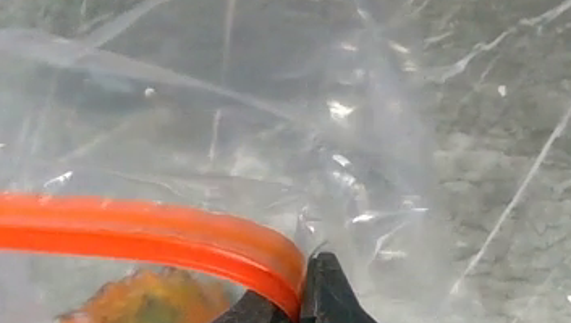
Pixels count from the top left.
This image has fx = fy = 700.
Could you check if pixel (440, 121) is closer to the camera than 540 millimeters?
yes
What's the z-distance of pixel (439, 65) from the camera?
362 millimeters
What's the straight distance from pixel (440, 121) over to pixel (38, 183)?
266 millimeters
